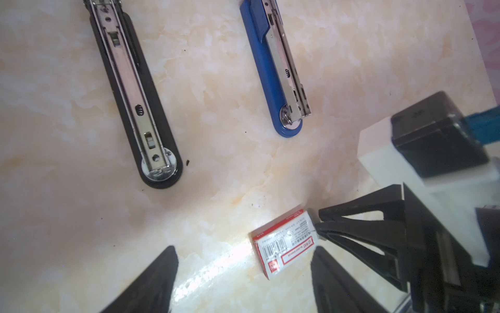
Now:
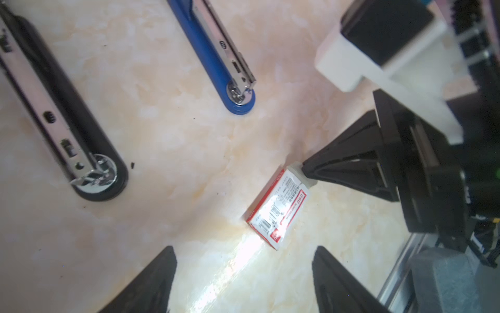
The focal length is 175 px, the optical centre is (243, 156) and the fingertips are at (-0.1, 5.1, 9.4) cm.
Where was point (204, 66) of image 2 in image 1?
[262, 86]
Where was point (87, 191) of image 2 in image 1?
[149, 177]
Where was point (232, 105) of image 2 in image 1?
[280, 127]
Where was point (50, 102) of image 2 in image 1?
[141, 97]
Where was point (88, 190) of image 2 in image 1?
[151, 177]
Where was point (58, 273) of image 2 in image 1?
[112, 242]
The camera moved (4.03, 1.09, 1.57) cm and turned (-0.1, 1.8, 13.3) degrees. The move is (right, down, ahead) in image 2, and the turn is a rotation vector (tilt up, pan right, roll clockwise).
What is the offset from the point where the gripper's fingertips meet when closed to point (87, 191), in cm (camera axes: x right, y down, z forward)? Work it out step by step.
Match in image 1: (149, 177)
Lens distortion: small
Without the rotation = (149, 177) rotated by (0.1, -1.8, -13.3) degrees = (149, 199)
Disparity in x = 149 - 87 = 62 px
Pixels from centre = 149 - 243 = -94 px
Depth = (focal length * move right - pixels from centre * move ahead) / disparity = (175 * 4.03 - (-94) * 1.57) / 62 = (705.25 - (-147.58)) / 62 = 852.83 / 62 = 13.8 cm
Right of the camera: about -12.3 cm
Down from the camera: about 2.6 cm
From the fingertips = (right, down, depth) - fingertips = (-12.3, 2.6, 13.8) - (-0.1, 5.1, 9.4) = (-12.2, -2.5, 4.4) cm
Is that point where the fingertips would close? no
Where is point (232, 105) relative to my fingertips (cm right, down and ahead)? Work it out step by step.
Match in image 1: (280, 127)
Lens distortion: small
Without the rotation = (280, 127) rotated by (0.1, -1.8, -13.3) degrees = (267, 120)
Disparity in x = 267 - 232 = 35 px
Pixels from centre = 267 - 243 = 24 px
Depth = (focal length * move right - pixels from centre * move ahead) / disparity = (175 * 4.03 - 24 * 1.57) / 35 = (705.25 - 37.68) / 35 = 667.57 / 35 = 19.1 cm
Right of the camera: about -1.1 cm
Down from the camera: about -5.1 cm
From the fingertips = (right, down, depth) - fingertips = (-1.1, -5.1, 19.1) - (-0.1, 5.1, 9.4) = (-1.0, -10.2, 9.7) cm
Is that point where the fingertips would close? no
